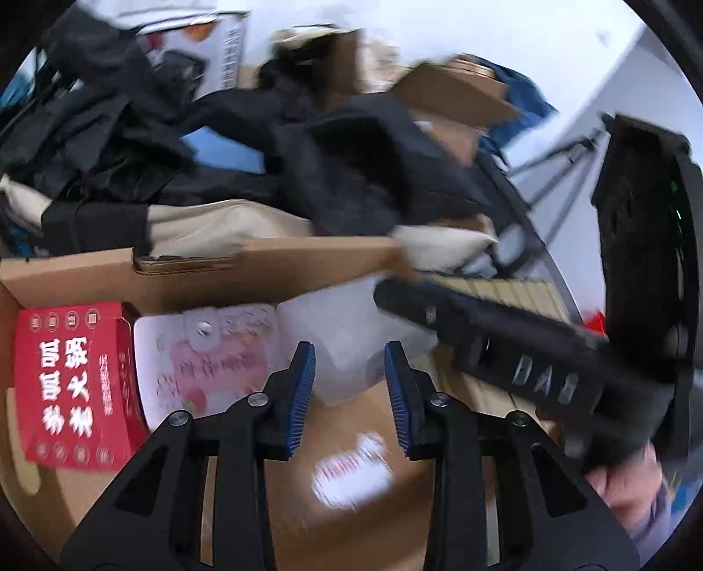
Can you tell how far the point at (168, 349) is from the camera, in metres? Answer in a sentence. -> The depth of the point at (168, 349) is 0.135 metres.
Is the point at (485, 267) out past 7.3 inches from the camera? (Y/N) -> Y.
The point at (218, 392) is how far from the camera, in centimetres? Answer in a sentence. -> Along the camera's viewing axis, the point at (218, 392) is 14.0 centimetres out.
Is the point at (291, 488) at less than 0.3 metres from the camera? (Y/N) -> Y.
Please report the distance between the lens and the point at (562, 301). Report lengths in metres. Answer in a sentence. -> The camera is separated from the point at (562, 301) by 0.471 metres.
